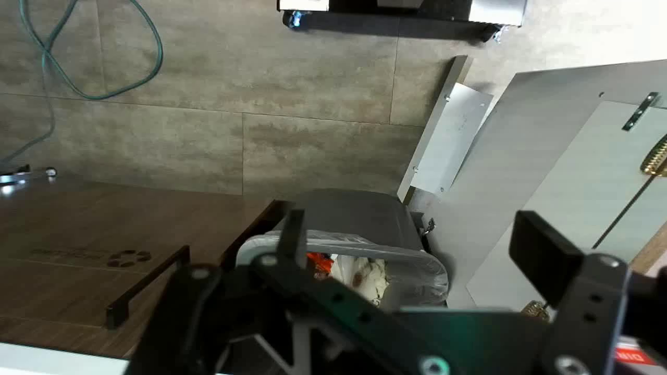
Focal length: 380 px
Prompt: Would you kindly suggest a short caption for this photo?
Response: Robot gripper above an open bin

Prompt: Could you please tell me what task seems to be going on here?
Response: The gripper seems to be reaching over an open waste bin, perhaps to throw something away.

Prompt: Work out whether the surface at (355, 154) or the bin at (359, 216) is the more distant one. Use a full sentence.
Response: Of the surface at (355, 154) and the bin at (359, 216), the one farther from the camera is the surface at (355, 154).

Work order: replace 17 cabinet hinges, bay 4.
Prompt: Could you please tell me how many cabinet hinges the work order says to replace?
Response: 17 cabinet hinges

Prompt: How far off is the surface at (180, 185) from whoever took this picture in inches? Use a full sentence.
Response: The surface at (180, 185) is at a depth of 50.3 in.

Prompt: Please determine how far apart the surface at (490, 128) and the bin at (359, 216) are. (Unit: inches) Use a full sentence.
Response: The direct distance between the surface at (490, 128) and the bin at (359, 216) works out to 15.2 in.

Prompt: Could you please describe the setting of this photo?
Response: It is an indoor space with a tiled floor and a dark wood-look panel with a black handle.

